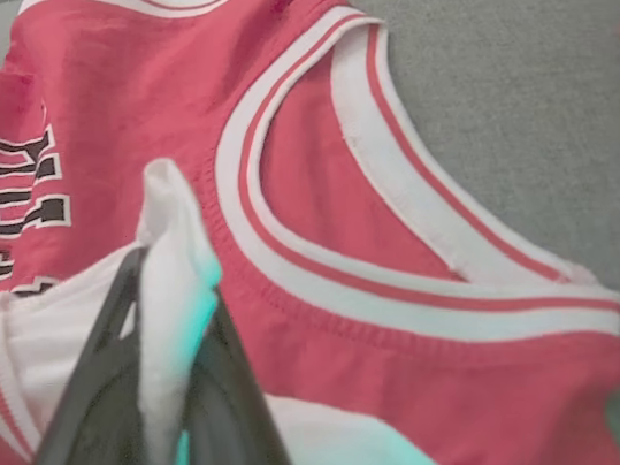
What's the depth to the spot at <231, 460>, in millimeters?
62 millimeters.
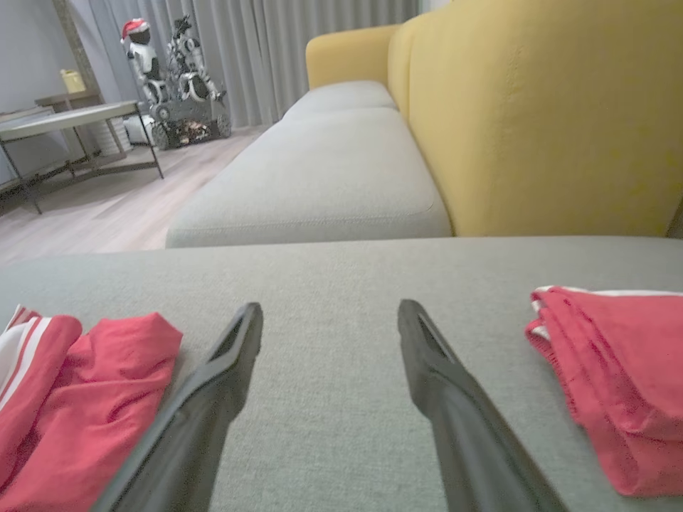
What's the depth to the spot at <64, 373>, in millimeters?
231 millimeters.
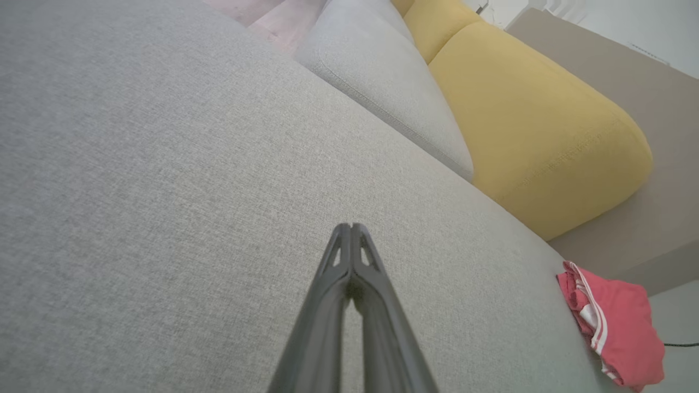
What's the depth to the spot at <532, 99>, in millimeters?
765 millimeters.
